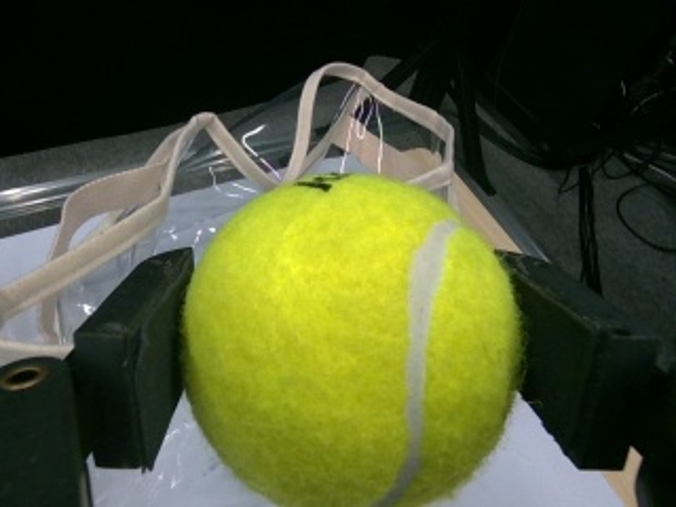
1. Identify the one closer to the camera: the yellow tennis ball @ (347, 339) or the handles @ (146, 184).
The yellow tennis ball is nearer the lens.
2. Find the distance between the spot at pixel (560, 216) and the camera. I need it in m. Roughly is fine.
Somewhere near 1.44 m.
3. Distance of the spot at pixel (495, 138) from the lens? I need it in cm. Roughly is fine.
Maybe 158 cm.
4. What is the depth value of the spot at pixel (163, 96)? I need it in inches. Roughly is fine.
I'd estimate 45 in.
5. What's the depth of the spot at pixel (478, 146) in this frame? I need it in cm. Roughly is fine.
Its depth is about 144 cm.
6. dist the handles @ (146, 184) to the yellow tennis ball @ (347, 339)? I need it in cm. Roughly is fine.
Estimated: 22 cm.
